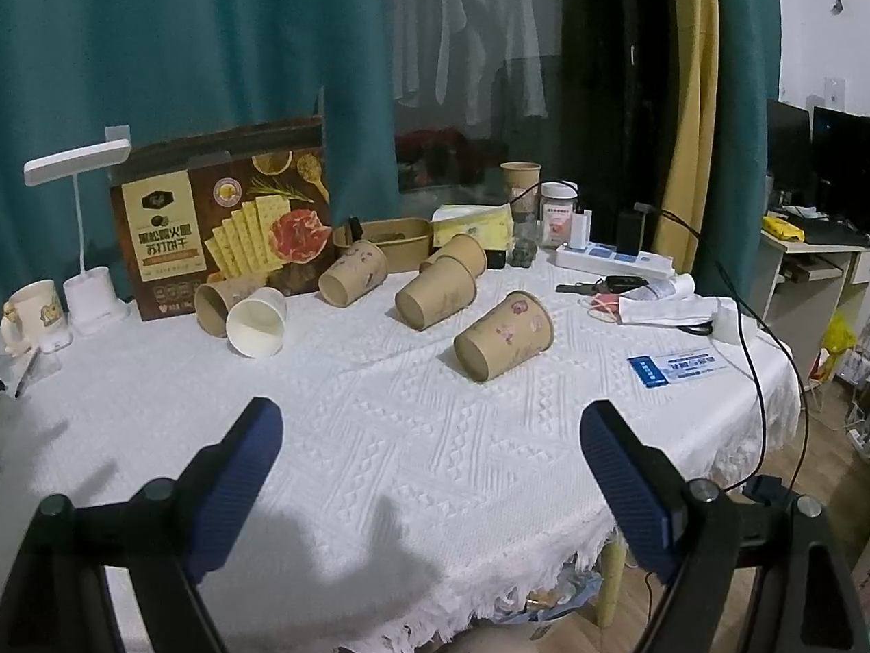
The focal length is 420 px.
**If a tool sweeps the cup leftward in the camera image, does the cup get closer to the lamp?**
Yes.

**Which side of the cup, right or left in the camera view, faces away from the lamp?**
Right.

